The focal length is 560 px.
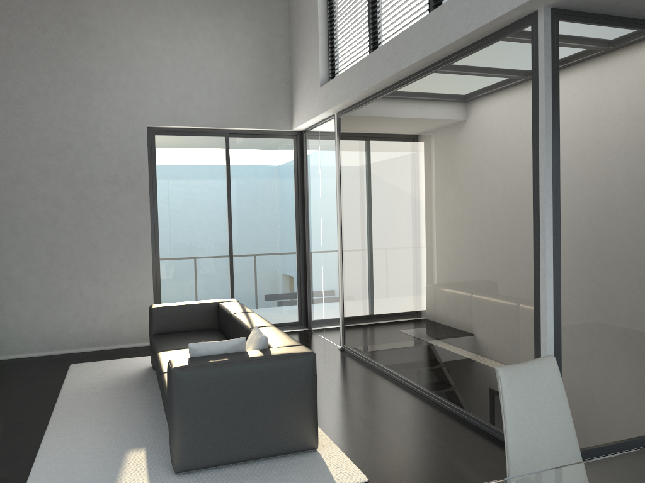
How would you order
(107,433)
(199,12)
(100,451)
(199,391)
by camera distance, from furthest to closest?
1. (199,12)
2. (107,433)
3. (100,451)
4. (199,391)

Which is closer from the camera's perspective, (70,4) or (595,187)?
(595,187)

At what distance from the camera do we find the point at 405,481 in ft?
10.5

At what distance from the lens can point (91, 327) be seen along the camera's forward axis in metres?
6.68

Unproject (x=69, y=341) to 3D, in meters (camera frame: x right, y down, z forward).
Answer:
(-2.99, 1.18, 6.60)

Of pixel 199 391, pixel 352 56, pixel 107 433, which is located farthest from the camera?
pixel 352 56

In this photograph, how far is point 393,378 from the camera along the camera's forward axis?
205 inches

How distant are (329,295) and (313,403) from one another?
128 inches

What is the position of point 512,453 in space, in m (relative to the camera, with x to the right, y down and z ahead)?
(0.67, 0.74, 1.96)

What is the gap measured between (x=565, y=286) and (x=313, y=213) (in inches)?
168

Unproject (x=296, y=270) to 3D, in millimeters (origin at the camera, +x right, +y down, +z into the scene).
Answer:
(-358, 392, 7650)

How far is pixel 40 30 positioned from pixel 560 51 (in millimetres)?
5732

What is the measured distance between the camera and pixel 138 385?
204 inches

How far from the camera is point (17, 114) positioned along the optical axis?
6.34m

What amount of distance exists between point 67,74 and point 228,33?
2007 millimetres

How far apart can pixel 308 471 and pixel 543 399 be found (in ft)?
5.72

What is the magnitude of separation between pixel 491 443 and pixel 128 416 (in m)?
2.72

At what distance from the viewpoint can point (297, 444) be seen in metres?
3.55

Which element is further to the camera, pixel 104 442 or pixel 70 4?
pixel 70 4

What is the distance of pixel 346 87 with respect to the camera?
18.5 feet

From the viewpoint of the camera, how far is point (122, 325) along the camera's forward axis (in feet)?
22.3

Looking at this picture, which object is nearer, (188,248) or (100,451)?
(100,451)

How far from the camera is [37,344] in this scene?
649cm
